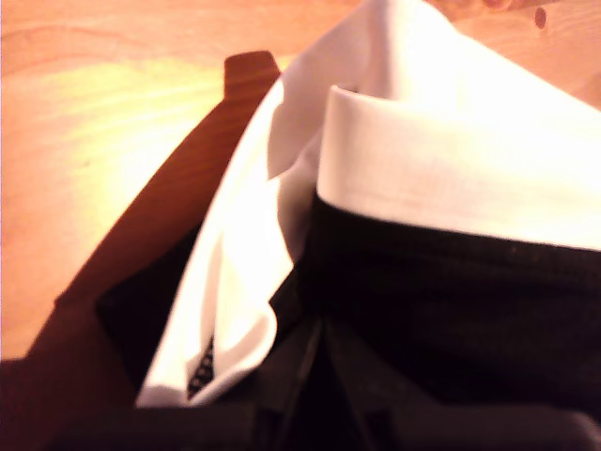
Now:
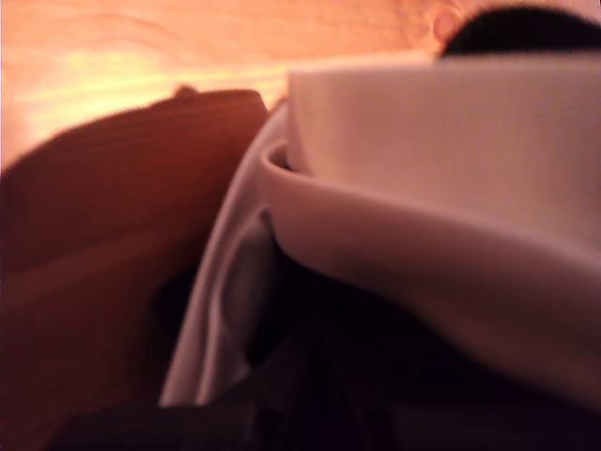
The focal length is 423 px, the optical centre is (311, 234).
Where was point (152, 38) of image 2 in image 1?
[109, 50]
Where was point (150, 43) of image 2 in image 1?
[107, 58]
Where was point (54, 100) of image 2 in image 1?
out of view
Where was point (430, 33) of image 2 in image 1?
[478, 1]
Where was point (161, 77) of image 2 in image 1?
[125, 97]
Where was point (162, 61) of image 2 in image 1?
[125, 78]
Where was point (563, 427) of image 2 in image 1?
on the gripper
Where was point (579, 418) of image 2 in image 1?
on the gripper
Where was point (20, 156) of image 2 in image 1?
out of view
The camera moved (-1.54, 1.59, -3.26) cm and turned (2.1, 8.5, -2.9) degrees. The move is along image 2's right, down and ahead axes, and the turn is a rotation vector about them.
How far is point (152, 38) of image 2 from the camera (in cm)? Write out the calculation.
Match in image 1: (109, 50)
Lens distortion: small
With the camera's turn undone = (109, 50) rotated by (-2.1, -8.5, 2.9) degrees = (40, 41)
Parallax in x = 40 - 152 = -112 px
Pixels from centre = 40 - 311 = -271 px
Depth = (focal length * move right - pixels from centre * move ahead) / parallax = (423 * (-1.54) - (-271) * (-3.26)) / (-112) = (-651.42 - 883.46) / (-112) = -1534.88 / (-112) = 13.7 cm
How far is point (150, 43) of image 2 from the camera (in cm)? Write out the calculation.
Match in image 1: (107, 58)
Lens distortion: small
With the camera's turn undone = (107, 58) rotated by (-2.1, -8.5, 2.9) degrees = (37, 49)
Parallax in x = 37 - 150 = -113 px
Pixels from centre = 37 - 311 = -274 px
Depth = (focal length * move right - pixels from centre * move ahead) / parallax = (423 * (-1.54) - (-274) * (-3.26)) / (-113) = (-651.42 - 893.24) / (-113) = -1544.66 / (-113) = 13.7 cm
